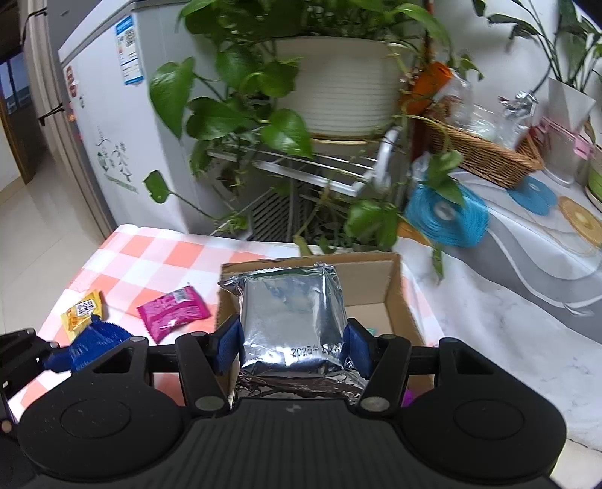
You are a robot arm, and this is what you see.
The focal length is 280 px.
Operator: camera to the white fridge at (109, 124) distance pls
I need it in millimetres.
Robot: Approx. 416 mm
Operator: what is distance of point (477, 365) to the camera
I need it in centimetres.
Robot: Approx. 6.7 cm
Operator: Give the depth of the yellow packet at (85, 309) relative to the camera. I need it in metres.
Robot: Approx. 0.332 m
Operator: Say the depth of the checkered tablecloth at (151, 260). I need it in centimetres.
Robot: Approx. 43.1 cm
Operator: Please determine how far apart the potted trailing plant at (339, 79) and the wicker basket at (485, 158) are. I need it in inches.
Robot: Approx. 8.6 in
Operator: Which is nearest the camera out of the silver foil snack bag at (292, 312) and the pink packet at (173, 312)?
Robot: The silver foil snack bag
